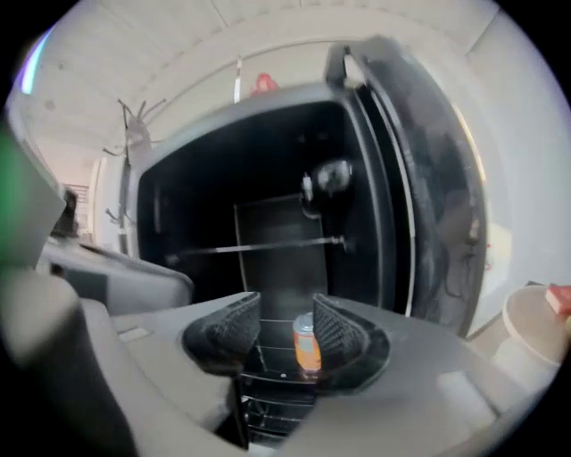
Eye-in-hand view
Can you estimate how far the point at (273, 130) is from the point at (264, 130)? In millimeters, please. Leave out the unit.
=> 11
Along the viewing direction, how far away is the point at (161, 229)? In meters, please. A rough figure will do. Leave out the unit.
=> 0.20
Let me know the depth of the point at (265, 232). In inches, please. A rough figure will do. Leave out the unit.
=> 17
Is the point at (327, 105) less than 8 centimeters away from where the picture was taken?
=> No.
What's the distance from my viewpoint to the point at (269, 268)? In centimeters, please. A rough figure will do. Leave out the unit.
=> 44
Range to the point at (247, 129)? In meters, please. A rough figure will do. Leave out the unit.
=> 0.13
